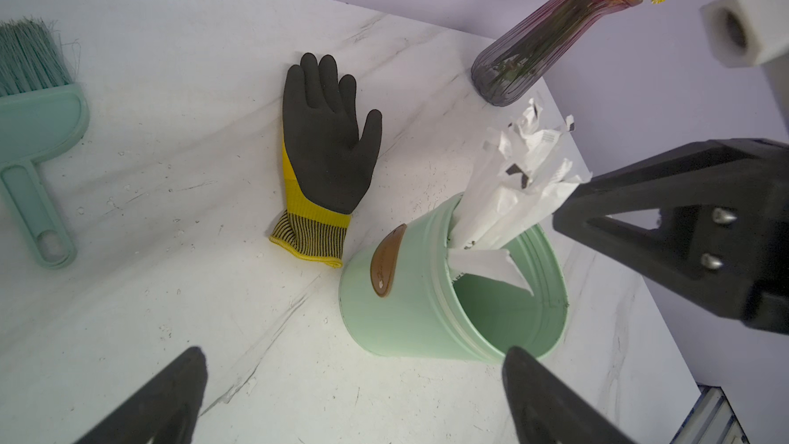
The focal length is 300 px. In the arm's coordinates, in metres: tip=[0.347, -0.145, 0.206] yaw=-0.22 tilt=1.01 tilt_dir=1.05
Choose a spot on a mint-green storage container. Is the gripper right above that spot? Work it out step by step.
Mint-green storage container: at (445, 327)
Where the gripper would land: (262, 361)
Gap right in the picture ≈ 0.082 m
Gap up in the picture ≈ 0.016 m
Picture right, in the arm's axes = (cos(yaw), sin(yaw)) = (cos(-0.22), sin(-0.22)) = (0.976, -0.218)
Picture up, in the arm's axes = (-sin(yaw), cos(yaw)) = (0.218, 0.976)
Move = gap right * picture right + gap up * picture up = 0.082 * (0.976, -0.218) + 0.016 * (0.218, 0.976) = (0.084, -0.002) m
Target = tip + move = (0.347, -0.145) + (0.084, -0.002) = (0.431, -0.147) m
Length of the move = sqrt(0.084^2 + (-0.002)^2) = 0.084 m
Lined up (within 0.02 m)? 0.084 >= 0.02, so no
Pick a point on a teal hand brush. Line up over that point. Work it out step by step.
Teal hand brush: at (13, 102)
Where the gripper would land: (262, 361)
Gap right in the picture ≈ -0.211 m
Gap up in the picture ≈ 0.164 m
Picture right, in the arm's axes = (cos(yaw), sin(yaw)) = (cos(-0.22), sin(-0.22)) = (0.976, -0.218)
Picture up, in the arm's axes = (-sin(yaw), cos(yaw)) = (0.218, 0.976)
Move = gap right * picture right + gap up * picture up = -0.211 * (0.976, -0.218) + 0.164 * (0.218, 0.976) = (-0.170, 0.206) m
Target = tip + move = (0.347, -0.145) + (-0.170, 0.206) = (0.177, 0.061) m
Length of the move = sqrt((-0.170)^2 + 0.206^2) = 0.267 m
Lined up to begin with (within 0.02 m)? 0.267 >= 0.02, so no
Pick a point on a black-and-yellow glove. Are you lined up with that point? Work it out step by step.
Black-and-yellow glove: at (328, 159)
Where the gripper would land: (262, 361)
Gap right in the picture ≈ 0.041 m
Gap up in the picture ≈ 0.182 m
Picture right, in the arm's axes = (cos(yaw), sin(yaw)) = (cos(-0.22), sin(-0.22)) = (0.976, -0.218)
Picture up, in the arm's axes = (-sin(yaw), cos(yaw)) = (0.218, 0.976)
Move = gap right * picture right + gap up * picture up = 0.041 * (0.976, -0.218) + 0.182 * (0.218, 0.976) = (0.080, 0.169) m
Target = tip + move = (0.347, -0.145) + (0.080, 0.169) = (0.427, 0.024) m
Length of the move = sqrt(0.080^2 + 0.169^2) = 0.187 m
Lined up (within 0.02 m)? 0.187 >= 0.02, so no
